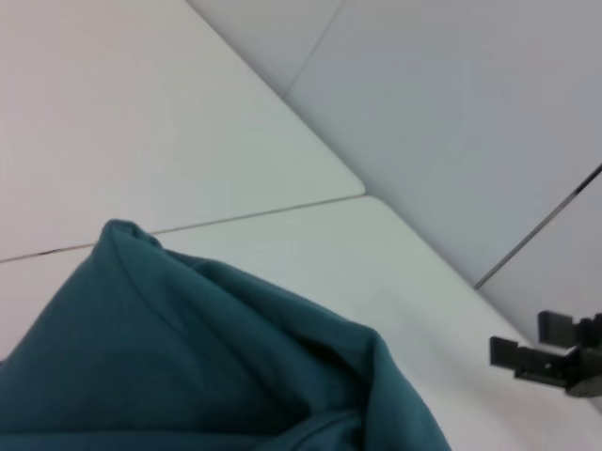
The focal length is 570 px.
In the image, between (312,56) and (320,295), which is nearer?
(320,295)

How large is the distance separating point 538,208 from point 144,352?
0.495m

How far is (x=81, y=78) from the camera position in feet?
1.837

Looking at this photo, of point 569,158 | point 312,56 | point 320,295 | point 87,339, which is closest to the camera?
point 87,339

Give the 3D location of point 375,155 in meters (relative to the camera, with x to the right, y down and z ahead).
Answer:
(0.107, -0.097, 0.752)

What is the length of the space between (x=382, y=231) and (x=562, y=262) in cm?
20.3

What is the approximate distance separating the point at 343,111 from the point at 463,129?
0.531 ft

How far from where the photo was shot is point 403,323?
1.833 feet

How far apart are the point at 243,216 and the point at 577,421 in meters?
0.408

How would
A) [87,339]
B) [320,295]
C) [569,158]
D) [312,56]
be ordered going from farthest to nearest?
[312,56] → [569,158] → [320,295] → [87,339]

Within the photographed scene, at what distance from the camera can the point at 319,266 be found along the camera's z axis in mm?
552

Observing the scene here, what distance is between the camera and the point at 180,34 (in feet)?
2.538

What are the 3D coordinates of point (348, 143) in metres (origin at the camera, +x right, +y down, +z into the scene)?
(0.073, -0.116, 0.771)

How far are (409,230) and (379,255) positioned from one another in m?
0.110

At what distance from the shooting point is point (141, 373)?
33.0 cm

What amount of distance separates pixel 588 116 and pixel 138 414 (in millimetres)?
539

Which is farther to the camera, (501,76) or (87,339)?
(501,76)

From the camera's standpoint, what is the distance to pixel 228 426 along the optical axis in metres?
0.332

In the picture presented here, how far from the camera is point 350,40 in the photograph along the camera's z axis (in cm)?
74.0

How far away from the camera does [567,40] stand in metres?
0.607

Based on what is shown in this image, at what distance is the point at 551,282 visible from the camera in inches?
26.00

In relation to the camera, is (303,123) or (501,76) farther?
(303,123)

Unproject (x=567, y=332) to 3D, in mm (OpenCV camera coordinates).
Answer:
(204, 77, 432)
